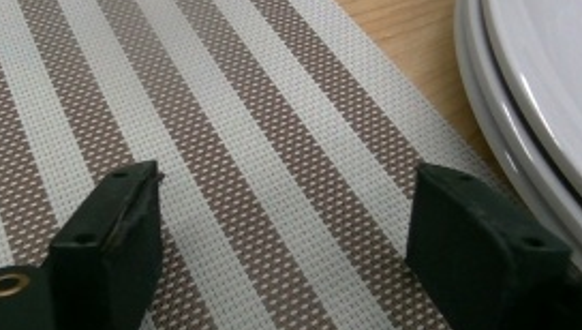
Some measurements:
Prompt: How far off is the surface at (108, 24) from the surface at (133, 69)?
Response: 2.6 cm

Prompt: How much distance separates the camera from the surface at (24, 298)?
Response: 6.0 cm

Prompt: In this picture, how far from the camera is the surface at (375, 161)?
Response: 16.8 cm

